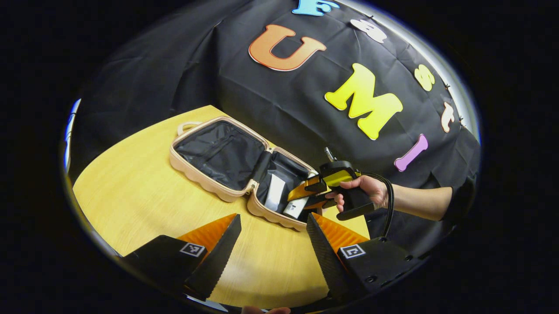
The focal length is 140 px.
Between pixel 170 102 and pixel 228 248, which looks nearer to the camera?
pixel 228 248

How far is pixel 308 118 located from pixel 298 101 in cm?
9.5

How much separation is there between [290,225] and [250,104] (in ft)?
1.815

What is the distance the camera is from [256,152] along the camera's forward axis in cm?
44.0

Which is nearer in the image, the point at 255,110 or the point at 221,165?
the point at 221,165

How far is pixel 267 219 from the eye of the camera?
334mm

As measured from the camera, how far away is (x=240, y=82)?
499 millimetres

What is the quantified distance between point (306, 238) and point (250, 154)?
0.347 meters

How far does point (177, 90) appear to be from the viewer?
1.551 feet

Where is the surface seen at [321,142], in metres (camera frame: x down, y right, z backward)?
(-0.084, 0.200, -0.631)

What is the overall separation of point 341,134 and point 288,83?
34.9 centimetres

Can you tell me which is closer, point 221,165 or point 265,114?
point 221,165

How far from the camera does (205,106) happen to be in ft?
1.932

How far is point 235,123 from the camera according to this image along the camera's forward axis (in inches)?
18.36

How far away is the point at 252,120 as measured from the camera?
2.007ft

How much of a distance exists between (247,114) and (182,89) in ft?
1.317

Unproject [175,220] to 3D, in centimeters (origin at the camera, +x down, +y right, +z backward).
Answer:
(14.1, -20.6, -19.0)

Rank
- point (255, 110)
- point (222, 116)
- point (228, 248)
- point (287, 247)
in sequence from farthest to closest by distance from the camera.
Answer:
point (255, 110) > point (222, 116) > point (287, 247) > point (228, 248)

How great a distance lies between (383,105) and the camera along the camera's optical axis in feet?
1.539

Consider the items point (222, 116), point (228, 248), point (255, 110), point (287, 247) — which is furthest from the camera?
point (255, 110)

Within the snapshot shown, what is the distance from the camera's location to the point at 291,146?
0.670m

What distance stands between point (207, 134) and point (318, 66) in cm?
51.9

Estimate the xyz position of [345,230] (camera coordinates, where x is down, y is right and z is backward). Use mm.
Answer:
(74, 60, -99)
